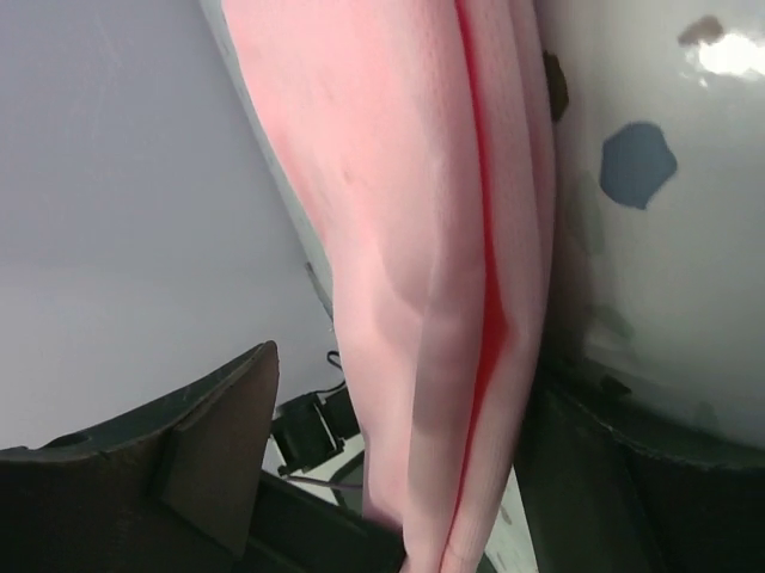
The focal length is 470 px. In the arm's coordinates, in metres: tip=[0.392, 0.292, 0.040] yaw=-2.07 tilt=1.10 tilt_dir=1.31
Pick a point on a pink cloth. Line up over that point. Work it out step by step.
Pink cloth: pixel (415, 76)
Where the gripper would land: (478, 305)
Error right in the picture ~ -0.010 m
Error up in the picture ~ 0.089 m
Picture right, in the arm's axes = (cos(yaw), sin(yaw)) = (cos(-2.07), sin(-2.07)) = (-0.479, -0.878)
Picture up, in the arm's axes = (-sin(yaw), cos(yaw)) = (0.878, -0.479)
Move = error right * picture right + error up * picture up = -0.010 * (-0.479, -0.878) + 0.089 * (0.878, -0.479) = (0.083, -0.034) m
New position = tip + move = (0.392, 0.292) + (0.083, -0.034) = (0.475, 0.258) m
Length of the move = sqrt(0.083**2 + (-0.034)**2) = 0.090 m
Lined up already (within 0.02 m)? 0.090 >= 0.02, so no
